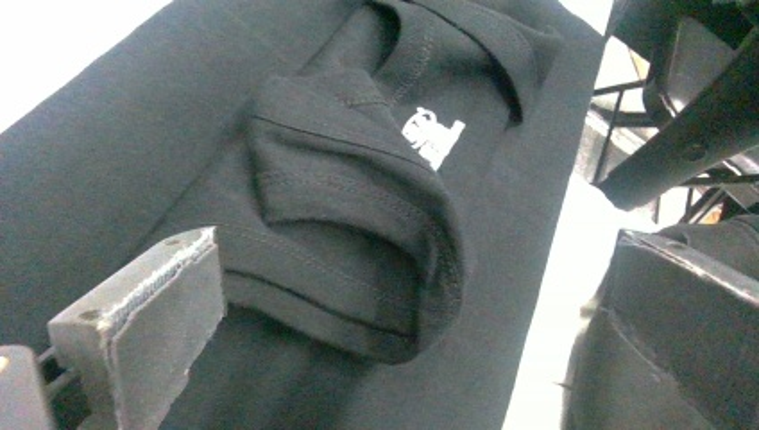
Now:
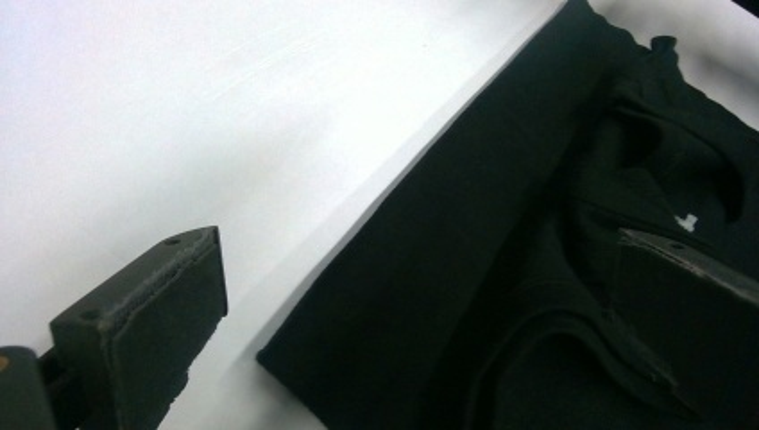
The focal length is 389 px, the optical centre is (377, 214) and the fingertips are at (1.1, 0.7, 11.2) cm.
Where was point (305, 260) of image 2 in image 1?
out of view
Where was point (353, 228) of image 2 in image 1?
out of view
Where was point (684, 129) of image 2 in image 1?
[436, 15]
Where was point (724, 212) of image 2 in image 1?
[507, 114]
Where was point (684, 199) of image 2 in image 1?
[454, 101]
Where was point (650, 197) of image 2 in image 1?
[362, 106]
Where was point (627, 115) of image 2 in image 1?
[378, 2]
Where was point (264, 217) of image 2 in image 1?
out of view
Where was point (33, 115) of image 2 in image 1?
out of view
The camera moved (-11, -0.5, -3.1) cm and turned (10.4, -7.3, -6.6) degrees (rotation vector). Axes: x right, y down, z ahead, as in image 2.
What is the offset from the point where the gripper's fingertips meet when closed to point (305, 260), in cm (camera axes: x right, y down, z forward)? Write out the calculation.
Same point in image 1: out of view, so can't triangulate
Depth ≈ 15.6 cm
Right of the camera = (x − centre x) × depth / focal length = (305 − 377) × 15.6 / 389 = -2.9 cm
Down from the camera = (y − centre y) × depth / focal length = (260 − 214) × 15.6 / 389 = 1.8 cm
From the fingertips = (right, down, depth) − fingertips = (-2.9, 1.8, 15.6) − (1.1, 0.7, 11.2) = (-4.0, 1.1, 4.4) cm
Between the fingers? no
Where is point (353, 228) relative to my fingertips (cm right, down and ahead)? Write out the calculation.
Same point in image 1: out of view, so can't triangulate
Depth ≈ 16.9 cm
Right of the camera = (x − centre x) × depth / focal length = (353 − 377) × 16.9 / 389 = -1.0 cm
Down from the camera = (y − centre y) × depth / focal length = (228 − 214) × 16.9 / 389 = 0.6 cm
From the fingertips = (right, down, depth) − fingertips = (-1.0, 0.6, 16.9) − (1.1, 0.7, 11.2) = (-2.1, -0.1, 5.7) cm
Between the fingers? no
